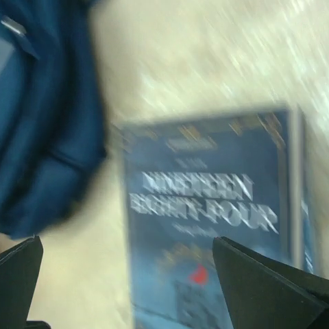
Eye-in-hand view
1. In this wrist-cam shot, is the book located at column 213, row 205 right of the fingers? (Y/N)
Y
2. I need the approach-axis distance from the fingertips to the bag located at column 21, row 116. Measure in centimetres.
16.9 centimetres
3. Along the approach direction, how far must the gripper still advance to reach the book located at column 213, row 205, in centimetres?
5.6 centimetres
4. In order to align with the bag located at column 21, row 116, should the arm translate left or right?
left
